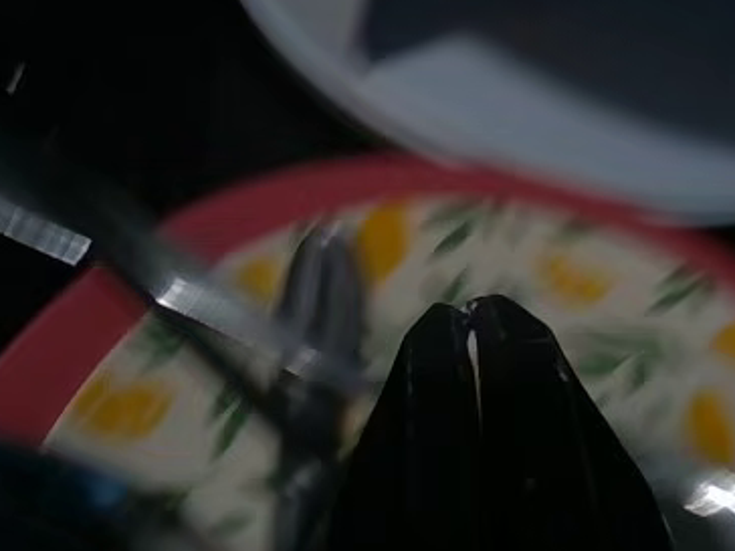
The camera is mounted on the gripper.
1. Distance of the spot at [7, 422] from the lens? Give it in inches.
approx. 5.8 inches
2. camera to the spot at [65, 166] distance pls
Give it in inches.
approx. 7.5 inches
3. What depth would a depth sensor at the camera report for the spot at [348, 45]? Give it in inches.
approx. 7.6 inches
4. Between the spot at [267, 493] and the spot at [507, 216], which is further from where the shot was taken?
the spot at [507, 216]
